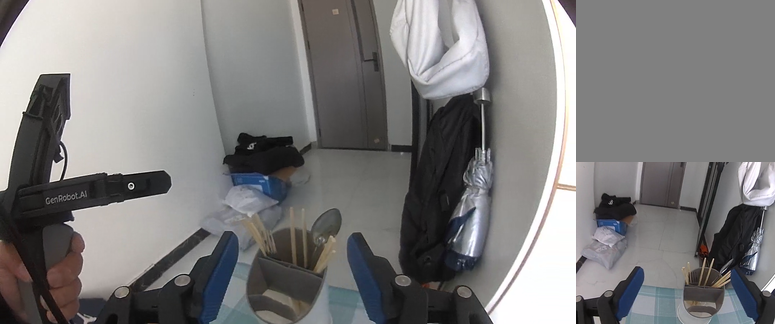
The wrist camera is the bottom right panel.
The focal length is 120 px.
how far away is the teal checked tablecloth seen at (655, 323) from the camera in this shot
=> About 31.9 centimeters
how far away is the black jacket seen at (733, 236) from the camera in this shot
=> About 49.2 centimeters
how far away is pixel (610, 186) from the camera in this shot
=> About 128.4 centimeters
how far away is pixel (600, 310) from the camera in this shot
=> About 5.9 centimeters
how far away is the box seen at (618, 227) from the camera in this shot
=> About 119.0 centimeters
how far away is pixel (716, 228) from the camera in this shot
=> About 114.5 centimeters
